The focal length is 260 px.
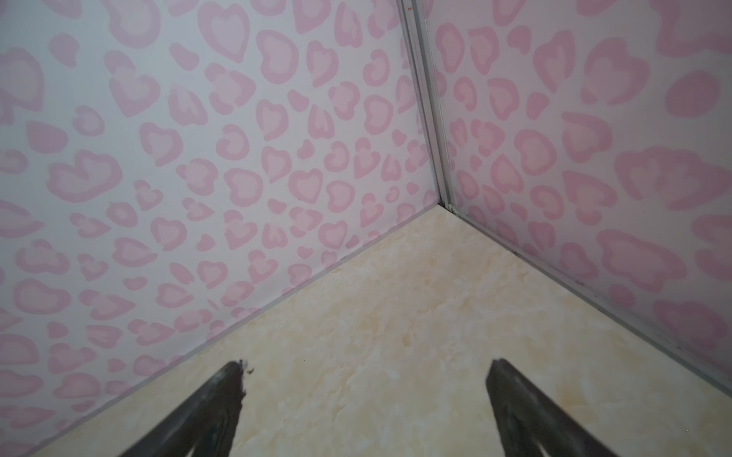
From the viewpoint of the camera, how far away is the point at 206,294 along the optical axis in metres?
0.56

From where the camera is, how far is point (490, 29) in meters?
0.37

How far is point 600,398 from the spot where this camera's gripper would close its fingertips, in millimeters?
348

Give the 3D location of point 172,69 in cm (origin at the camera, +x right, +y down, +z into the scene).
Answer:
(-29.7, -23.4, 39.7)

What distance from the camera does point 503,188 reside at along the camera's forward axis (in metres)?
0.49

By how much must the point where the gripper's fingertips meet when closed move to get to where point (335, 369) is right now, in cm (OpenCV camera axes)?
(-4.5, 16.5, 32.7)

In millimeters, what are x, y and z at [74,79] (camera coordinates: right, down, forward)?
(-413, -202, 364)

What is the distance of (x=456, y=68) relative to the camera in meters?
0.46

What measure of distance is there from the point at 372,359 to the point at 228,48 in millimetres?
522

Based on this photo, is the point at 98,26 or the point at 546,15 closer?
the point at 546,15

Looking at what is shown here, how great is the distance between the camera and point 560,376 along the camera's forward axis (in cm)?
31.0

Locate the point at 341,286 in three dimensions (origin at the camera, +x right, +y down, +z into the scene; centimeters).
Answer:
(-4.8, 11.5, 55.5)

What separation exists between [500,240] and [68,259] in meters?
0.81

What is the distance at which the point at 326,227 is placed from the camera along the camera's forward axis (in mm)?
599

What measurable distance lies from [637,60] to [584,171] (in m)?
0.13

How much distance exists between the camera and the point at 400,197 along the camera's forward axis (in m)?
0.64

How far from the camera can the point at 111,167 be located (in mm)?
418

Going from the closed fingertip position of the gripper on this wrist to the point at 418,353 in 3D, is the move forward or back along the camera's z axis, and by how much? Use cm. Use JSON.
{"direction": "forward", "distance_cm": 29.7}

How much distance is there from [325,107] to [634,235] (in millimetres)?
503

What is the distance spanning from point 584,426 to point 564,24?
1.351ft

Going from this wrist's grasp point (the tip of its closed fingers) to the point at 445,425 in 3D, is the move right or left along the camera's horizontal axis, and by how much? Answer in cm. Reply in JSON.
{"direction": "right", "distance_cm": 10.2}

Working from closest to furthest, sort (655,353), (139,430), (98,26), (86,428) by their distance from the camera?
(655,353) < (98,26) < (139,430) < (86,428)

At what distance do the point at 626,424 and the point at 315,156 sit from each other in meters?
0.56

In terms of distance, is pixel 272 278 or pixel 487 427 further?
pixel 272 278

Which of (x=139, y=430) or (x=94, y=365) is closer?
(x=139, y=430)

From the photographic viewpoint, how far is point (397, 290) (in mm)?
493

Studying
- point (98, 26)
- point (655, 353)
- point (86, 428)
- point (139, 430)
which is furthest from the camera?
point (86, 428)
